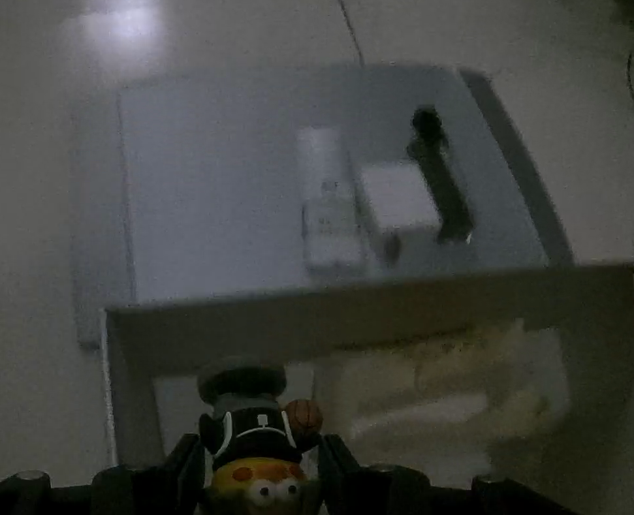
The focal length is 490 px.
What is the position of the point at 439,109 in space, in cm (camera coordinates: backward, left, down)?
(-49.6, -13.0, -15.9)

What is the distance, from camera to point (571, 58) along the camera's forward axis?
617 millimetres

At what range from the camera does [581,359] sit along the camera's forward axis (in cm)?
40.4

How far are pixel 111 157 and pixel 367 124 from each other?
24.1cm

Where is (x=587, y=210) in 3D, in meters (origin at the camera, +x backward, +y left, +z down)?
(-0.491, -0.305, -0.063)

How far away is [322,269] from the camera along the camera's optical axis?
39.3 centimetres

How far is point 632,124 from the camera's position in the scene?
1.928 feet

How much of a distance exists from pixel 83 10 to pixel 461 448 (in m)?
0.62

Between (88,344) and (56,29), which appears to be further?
(56,29)

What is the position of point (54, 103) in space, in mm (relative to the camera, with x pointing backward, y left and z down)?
(-430, 259, -167)

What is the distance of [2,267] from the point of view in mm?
354

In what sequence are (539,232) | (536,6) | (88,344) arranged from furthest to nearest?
(536,6) > (539,232) > (88,344)

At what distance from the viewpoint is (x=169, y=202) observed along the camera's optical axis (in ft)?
1.31

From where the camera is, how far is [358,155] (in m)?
0.45

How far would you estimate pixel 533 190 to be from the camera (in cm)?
48.0

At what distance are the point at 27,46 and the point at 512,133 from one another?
1.831 ft

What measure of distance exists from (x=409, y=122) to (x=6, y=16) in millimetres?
513

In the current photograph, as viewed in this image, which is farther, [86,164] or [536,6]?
[536,6]

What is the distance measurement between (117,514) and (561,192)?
0.53 metres

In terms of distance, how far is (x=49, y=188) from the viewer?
0.39 meters

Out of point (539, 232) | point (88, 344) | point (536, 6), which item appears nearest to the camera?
point (88, 344)

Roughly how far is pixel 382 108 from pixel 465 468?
1.130 feet

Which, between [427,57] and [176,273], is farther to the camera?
[427,57]
